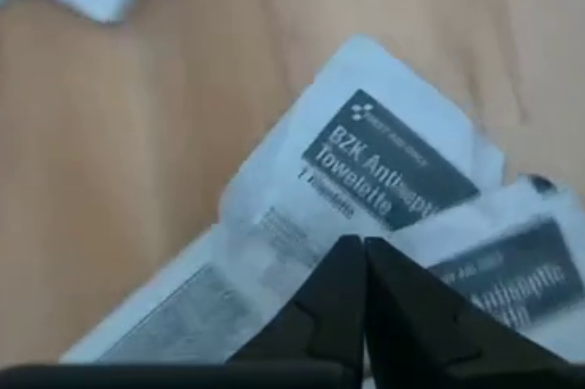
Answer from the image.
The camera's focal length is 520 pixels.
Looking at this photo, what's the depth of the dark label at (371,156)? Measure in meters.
0.118
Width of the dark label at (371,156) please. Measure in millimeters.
20
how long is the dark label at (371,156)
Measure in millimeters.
31
